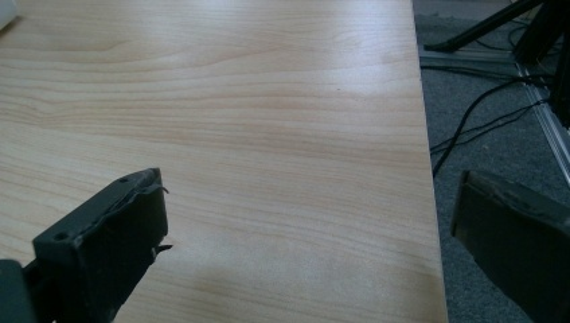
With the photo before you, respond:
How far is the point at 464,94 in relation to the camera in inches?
39.82

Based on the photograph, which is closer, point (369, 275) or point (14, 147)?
point (369, 275)

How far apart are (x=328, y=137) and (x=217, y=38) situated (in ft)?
0.38

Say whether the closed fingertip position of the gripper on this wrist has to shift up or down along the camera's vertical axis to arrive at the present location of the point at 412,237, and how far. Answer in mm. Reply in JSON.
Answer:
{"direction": "down", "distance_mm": 23}

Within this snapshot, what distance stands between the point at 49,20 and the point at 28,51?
0.04 metres

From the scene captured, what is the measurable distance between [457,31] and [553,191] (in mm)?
766

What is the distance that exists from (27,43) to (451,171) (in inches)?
36.11

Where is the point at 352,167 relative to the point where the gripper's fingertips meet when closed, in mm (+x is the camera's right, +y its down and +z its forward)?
(22, -4, 20)

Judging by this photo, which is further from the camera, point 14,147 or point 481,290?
point 481,290

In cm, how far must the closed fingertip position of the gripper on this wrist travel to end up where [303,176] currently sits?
1.9

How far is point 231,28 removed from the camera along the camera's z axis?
8.22 inches

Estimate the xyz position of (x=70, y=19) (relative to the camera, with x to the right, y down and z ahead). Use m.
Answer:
(-0.170, -0.113, 0.231)

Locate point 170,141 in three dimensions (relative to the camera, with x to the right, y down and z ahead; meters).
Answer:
(-0.058, -0.010, 0.148)

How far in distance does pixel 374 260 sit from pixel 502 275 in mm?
42

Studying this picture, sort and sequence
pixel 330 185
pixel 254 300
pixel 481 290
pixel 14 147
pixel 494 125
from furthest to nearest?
pixel 494 125, pixel 481 290, pixel 14 147, pixel 330 185, pixel 254 300

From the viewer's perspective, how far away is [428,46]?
116.9 centimetres

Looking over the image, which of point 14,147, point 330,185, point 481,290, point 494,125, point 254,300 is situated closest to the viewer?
point 254,300

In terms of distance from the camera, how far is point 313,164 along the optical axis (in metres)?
0.14

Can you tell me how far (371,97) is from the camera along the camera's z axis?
0.16 m

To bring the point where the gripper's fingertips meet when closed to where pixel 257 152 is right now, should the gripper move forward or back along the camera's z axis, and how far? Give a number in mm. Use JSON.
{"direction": "forward", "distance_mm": 28}

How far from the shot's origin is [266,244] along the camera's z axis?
0.372 ft

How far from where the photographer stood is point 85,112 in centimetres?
16.5

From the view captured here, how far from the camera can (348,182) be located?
0.13 metres

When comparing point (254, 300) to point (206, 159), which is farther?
point (206, 159)

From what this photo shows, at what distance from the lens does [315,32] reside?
20.0cm

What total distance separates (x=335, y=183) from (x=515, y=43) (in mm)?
1437

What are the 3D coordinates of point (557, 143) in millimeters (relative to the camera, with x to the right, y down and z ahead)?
(800, -52, 851)
